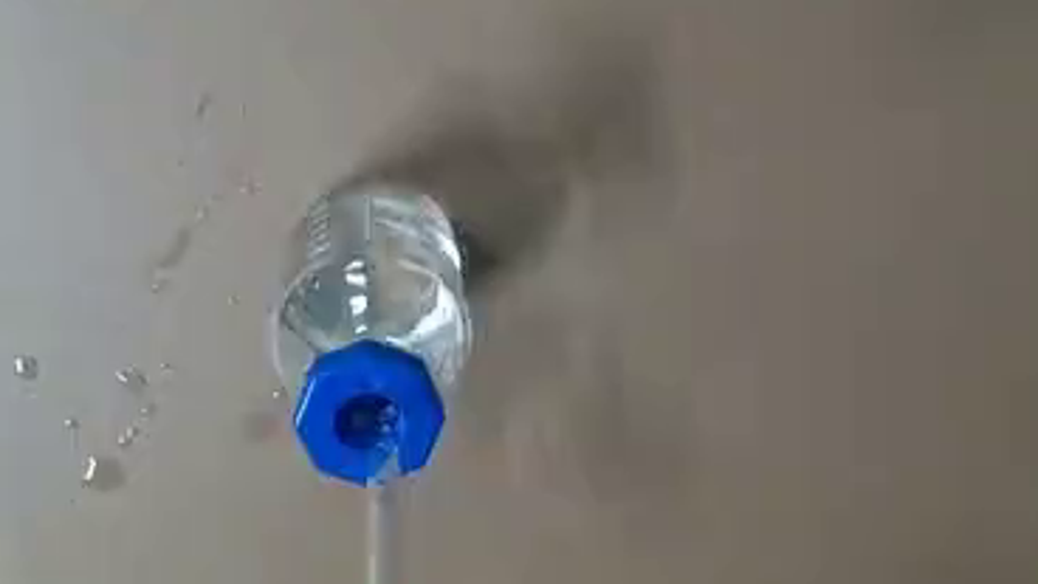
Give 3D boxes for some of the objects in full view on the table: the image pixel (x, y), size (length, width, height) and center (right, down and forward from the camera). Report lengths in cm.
clear bottle: [373, 320]; [5.3, 4.0, 10.7]; [-4.1, 0.4, 30.4] cm

